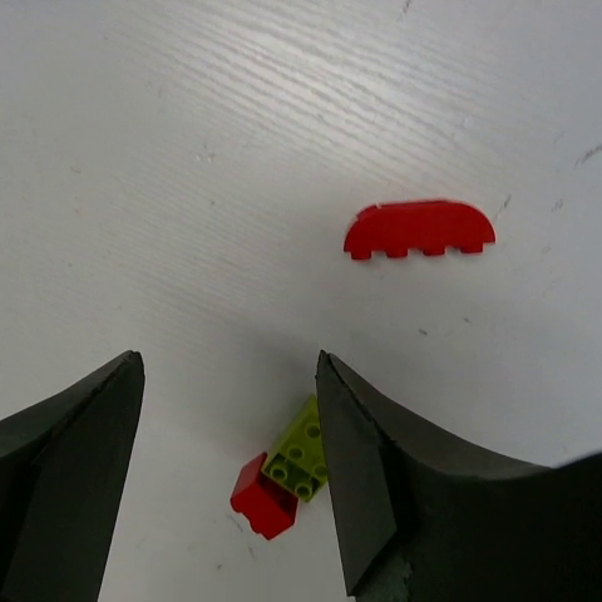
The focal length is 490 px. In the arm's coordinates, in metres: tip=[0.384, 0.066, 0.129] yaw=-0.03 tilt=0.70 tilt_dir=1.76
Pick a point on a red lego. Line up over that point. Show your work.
Red lego: at (258, 498)
Where the gripper would land: (278, 296)
Gap right in the picture ~ -0.005 m
Gap up in the picture ~ -0.104 m
Picture right, in the arm's axes = (cos(yaw), sin(yaw)) = (cos(-0.03), sin(-0.03)) = (1.000, -0.030)
Picture up, in the arm's axes = (-sin(yaw), cos(yaw)) = (0.030, 1.000)
Move = gap right * picture right + gap up * picture up = -0.005 * (1.000, -0.030) + (-0.104) * (0.030, 1.000) = (-0.008, -0.104) m
New position = tip + move = (0.384, 0.066) + (-0.008, -0.104) = (0.376, -0.038) m
Length of the move = sqrt((-0.008)**2 + (-0.104)**2) = 0.104 m
Lined up before moving (within 0.02 m)? 0.104 >= 0.02, so no
